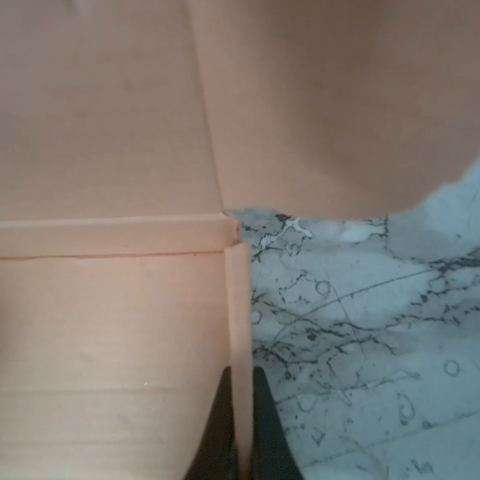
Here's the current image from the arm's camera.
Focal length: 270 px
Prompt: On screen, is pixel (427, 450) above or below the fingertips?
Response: below

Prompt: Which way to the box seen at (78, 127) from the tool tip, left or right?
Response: left

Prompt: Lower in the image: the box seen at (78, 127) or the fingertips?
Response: the fingertips

